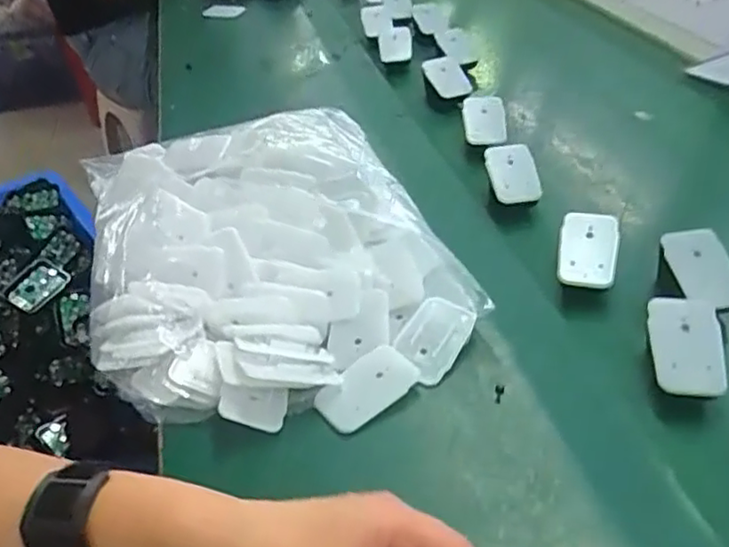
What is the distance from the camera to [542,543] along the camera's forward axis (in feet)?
1.17

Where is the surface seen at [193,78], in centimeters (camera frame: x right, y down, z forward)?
(-31.3, -35.7, 120.1)

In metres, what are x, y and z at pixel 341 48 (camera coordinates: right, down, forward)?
(-0.033, -0.325, 0.948)

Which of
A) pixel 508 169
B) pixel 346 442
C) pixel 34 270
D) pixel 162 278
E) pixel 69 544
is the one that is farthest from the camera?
pixel 34 270

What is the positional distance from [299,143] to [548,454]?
1.105 ft

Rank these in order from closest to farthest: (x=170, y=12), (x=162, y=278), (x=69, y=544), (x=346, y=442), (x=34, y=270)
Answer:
1. (x=69, y=544)
2. (x=346, y=442)
3. (x=162, y=278)
4. (x=34, y=270)
5. (x=170, y=12)

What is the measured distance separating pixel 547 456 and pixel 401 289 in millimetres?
164

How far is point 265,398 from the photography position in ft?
1.44

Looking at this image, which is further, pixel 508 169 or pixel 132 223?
pixel 508 169

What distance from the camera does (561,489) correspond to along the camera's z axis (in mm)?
385

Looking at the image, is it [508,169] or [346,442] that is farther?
[508,169]

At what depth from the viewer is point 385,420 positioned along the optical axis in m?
0.44

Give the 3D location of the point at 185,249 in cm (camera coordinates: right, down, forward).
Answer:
(-13.8, -1.9, 50.6)

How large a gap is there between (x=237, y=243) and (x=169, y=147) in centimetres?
17.1

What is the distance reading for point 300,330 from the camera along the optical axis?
1.528 ft

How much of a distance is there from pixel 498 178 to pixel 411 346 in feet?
0.72

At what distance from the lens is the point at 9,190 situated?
0.89 meters

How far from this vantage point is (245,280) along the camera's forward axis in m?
0.49

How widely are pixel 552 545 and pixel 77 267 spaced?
2.095 feet

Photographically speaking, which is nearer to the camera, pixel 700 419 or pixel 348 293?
pixel 700 419

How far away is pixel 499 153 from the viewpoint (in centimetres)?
62.4

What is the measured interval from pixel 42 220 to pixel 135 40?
1.822 feet

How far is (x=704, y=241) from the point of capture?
48.0 cm
